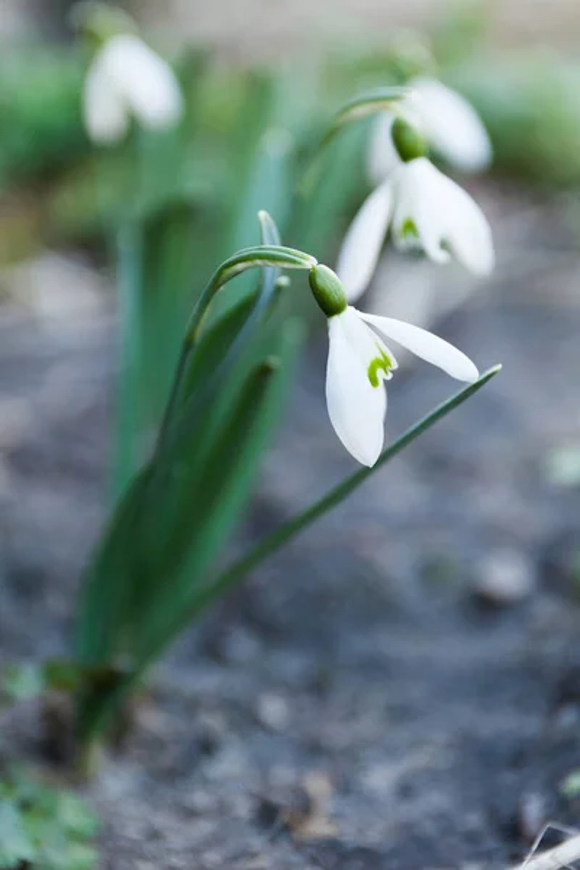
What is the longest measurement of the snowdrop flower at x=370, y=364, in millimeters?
Roughly 26 mm
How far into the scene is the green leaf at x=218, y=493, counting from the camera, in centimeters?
Roughly 26.9 cm
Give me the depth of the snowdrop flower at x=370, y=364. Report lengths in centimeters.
Roughly 21.3 cm
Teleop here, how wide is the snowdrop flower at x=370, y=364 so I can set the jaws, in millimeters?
Roughly 18 mm
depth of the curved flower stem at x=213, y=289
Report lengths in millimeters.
Roughly 225 mm
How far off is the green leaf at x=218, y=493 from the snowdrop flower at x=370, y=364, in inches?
Roughly 2.5 in
